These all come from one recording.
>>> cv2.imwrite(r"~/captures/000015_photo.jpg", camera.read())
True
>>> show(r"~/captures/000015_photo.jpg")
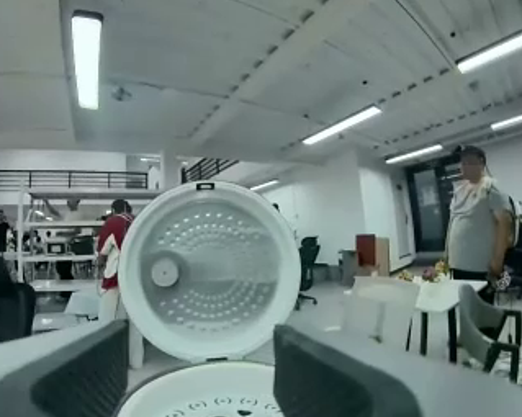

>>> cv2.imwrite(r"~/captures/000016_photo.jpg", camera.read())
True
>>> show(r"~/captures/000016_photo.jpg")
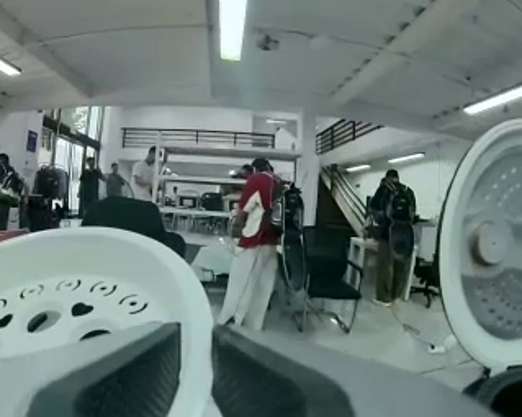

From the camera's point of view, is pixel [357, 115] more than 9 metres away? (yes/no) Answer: No.
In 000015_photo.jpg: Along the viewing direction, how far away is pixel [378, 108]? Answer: 2.82 metres.
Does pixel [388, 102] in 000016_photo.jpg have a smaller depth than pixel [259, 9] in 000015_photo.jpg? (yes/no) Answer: No.
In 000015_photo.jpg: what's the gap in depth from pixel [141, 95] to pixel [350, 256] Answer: 2.45 metres.
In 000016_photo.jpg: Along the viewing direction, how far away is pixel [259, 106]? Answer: 3.51 metres.
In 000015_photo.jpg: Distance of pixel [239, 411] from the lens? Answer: 0.25 metres.
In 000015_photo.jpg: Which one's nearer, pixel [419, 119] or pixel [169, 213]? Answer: Pixel [169, 213].
